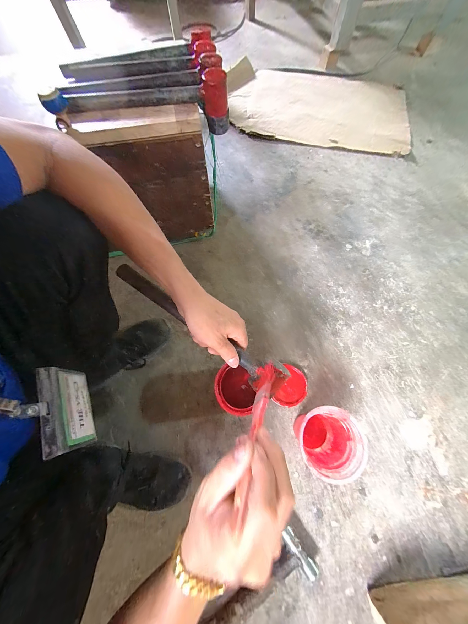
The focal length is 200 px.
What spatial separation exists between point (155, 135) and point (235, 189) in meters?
0.428

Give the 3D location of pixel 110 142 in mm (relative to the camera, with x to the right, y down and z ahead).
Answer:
(-239, -330, 391)

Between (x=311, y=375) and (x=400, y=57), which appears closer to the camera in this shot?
(x=311, y=375)

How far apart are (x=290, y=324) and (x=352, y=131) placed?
2.990 ft

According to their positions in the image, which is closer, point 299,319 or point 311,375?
point 311,375

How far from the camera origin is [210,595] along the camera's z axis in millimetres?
172

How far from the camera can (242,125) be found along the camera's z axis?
35.96 inches

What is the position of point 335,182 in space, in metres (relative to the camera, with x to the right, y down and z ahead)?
(0.387, -0.496, 0.769)

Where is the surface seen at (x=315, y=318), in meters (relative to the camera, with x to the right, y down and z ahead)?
(0.233, 0.018, 0.576)

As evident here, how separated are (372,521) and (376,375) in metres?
0.298

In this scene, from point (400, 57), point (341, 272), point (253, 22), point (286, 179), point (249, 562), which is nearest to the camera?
point (249, 562)

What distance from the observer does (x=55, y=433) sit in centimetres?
22.7

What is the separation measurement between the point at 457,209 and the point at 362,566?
108.3 cm

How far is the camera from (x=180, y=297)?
242 mm

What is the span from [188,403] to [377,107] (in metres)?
1.405

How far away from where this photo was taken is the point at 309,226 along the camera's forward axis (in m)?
0.695

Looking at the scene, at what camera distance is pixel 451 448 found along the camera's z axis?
46.1cm

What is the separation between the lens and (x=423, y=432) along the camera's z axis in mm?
469

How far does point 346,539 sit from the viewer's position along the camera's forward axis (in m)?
0.405

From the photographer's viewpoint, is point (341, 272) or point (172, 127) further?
point (341, 272)

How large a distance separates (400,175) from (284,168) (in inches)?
17.33

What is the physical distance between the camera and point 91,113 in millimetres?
389

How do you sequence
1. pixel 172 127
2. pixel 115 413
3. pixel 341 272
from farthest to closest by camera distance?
pixel 341 272, pixel 115 413, pixel 172 127
